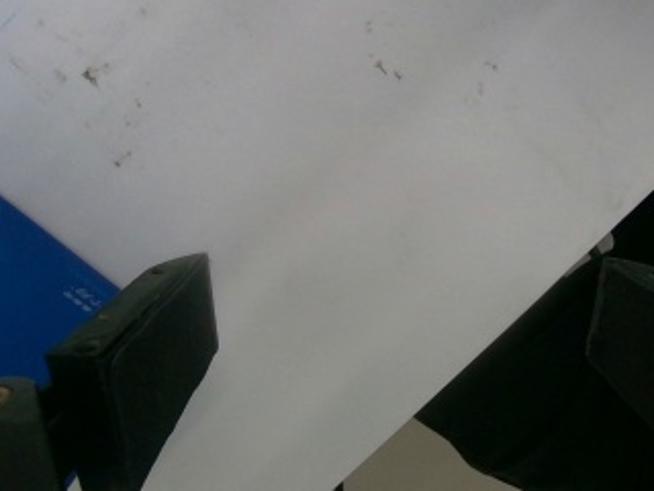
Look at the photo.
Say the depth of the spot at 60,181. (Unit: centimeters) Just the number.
23.5

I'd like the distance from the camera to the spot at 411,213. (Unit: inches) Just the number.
9.8

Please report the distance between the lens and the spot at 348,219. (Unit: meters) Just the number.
0.247

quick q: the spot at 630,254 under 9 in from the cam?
No

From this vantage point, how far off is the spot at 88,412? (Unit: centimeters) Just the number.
6.5

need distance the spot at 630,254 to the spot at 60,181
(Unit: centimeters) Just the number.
42.0

